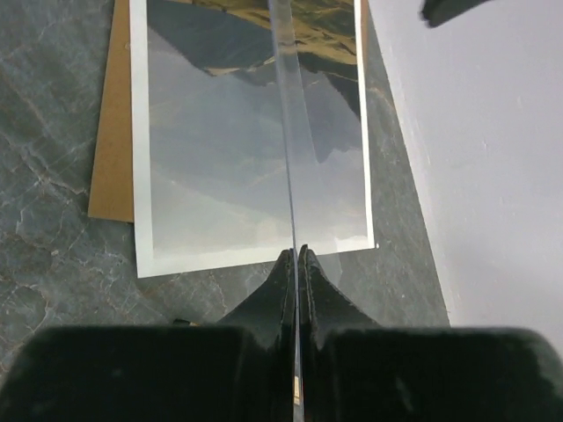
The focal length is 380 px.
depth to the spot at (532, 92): 46.4 cm.
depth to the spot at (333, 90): 42.6 cm.
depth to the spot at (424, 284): 58.0 cm.
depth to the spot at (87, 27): 24.2 cm.
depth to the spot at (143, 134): 25.9 cm.
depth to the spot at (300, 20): 39.3 cm.
